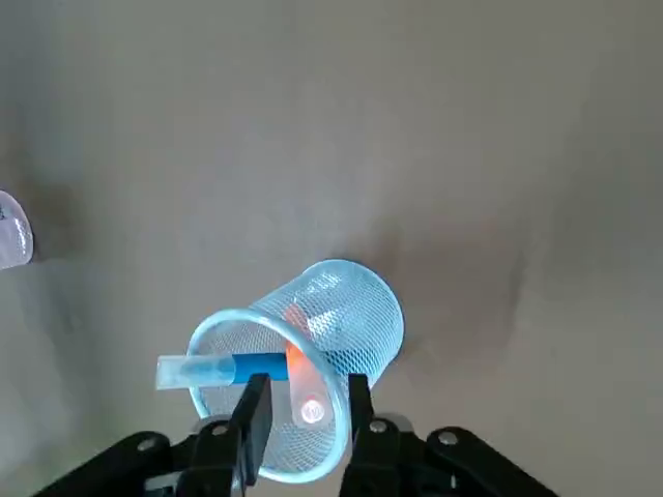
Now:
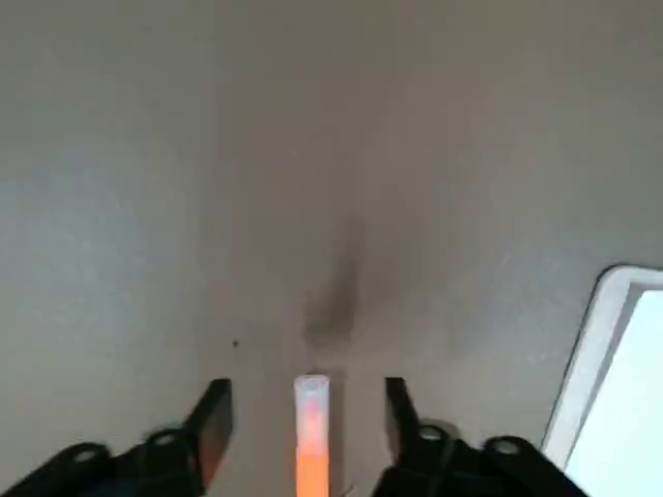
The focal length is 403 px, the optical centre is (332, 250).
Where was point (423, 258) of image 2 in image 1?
out of view
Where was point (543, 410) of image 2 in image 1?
out of view
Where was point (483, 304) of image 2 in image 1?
out of view
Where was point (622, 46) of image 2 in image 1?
out of view
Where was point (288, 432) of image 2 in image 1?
out of view
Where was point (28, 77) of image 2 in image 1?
out of view
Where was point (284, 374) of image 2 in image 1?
out of view
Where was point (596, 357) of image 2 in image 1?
out of view
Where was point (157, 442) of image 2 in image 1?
on the gripper
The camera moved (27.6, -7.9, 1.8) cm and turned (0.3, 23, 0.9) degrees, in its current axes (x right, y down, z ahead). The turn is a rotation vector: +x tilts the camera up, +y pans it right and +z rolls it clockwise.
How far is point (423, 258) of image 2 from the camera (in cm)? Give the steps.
In image 1: out of view, so can't triangulate
Depth by eye: about 17.0 cm
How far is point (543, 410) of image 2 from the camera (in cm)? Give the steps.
In image 1: out of view, so can't triangulate
Depth by eye: about 18.5 cm
